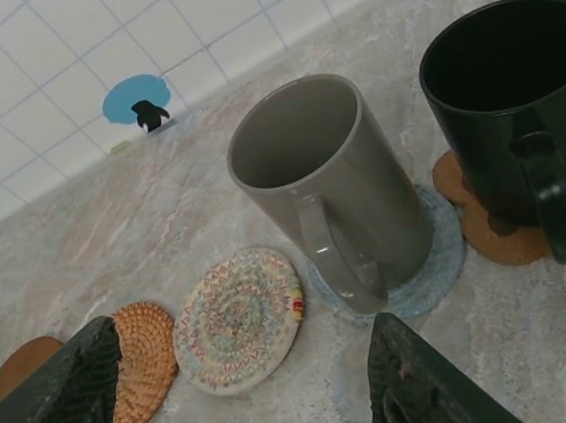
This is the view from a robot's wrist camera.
Input: If the black mug near (516,73) stays put and the grey mug near (336,193) is nudged so they separate, which way is the grey mug near (336,193) nudged, right or left, as the camera sees it?
Output: Left
Input: If a divider were set up midway between the black mug near (516,73) and the grey mug near (336,193), which compartment would the black mug near (516,73) end up in, from the camera's view: left or right?
Output: Right
Input: If the robot must leave behind whichever item appears nearer the top of the photo, which of the grey mug near (336,193) or the black mug near (516,73) does it take?
Output: The grey mug
